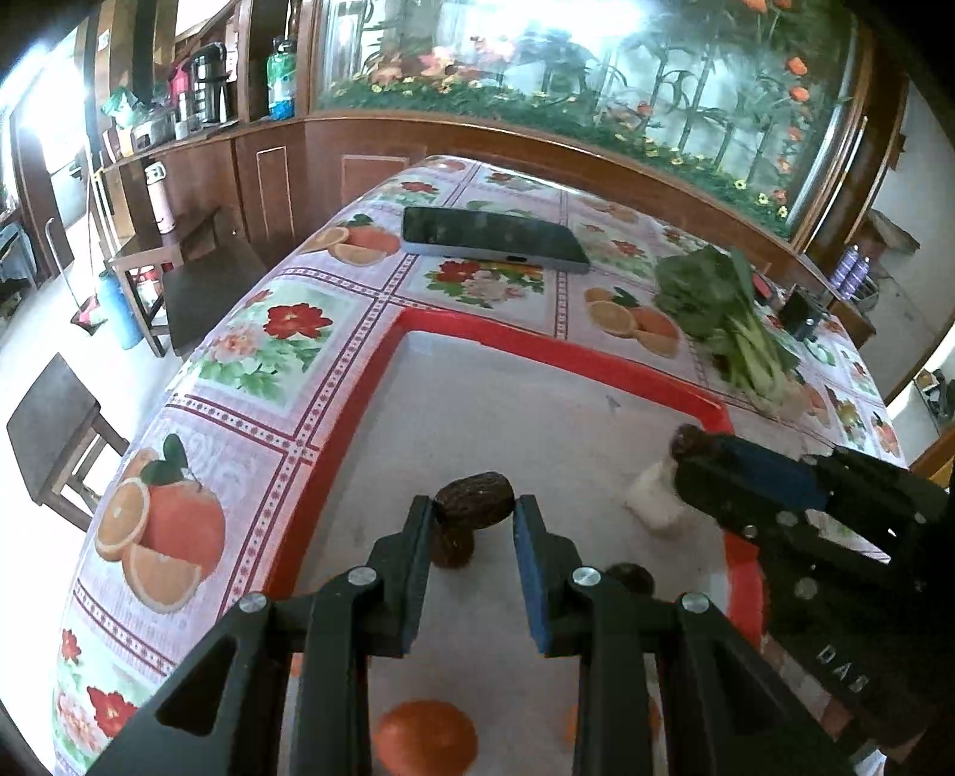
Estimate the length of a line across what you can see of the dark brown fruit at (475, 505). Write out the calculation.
Real span: about 1.8 cm
Endpoints: (468, 476), (481, 528)
Apparent span = sqrt((481 - 468)^2 + (528 - 476)^2) = 54 px
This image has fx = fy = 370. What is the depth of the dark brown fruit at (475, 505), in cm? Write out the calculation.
Depth = focal length * real span / apparent span = 370 * 1.8 / 54 = 12.3 cm
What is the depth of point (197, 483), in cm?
13.1
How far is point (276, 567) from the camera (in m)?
0.104
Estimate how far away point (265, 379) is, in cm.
17.1
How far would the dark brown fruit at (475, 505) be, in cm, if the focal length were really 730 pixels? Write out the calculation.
Depth = focal length * real span / apparent span = 730 * 1.8 / 54 = 24.3 cm
